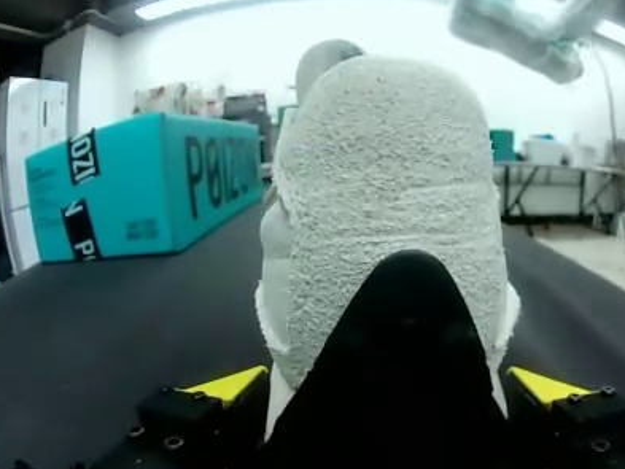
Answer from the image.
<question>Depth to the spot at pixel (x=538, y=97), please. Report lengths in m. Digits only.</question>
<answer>2.705</answer>
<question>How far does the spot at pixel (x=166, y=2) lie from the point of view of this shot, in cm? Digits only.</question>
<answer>243.1</answer>
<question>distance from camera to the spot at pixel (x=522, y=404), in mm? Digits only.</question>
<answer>72</answer>
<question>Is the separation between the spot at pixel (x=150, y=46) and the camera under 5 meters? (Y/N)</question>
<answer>Y.</answer>
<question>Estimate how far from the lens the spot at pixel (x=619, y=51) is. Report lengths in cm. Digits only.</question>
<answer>235.6</answer>
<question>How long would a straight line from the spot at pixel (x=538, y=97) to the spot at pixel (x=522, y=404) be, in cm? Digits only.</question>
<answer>375.5</answer>
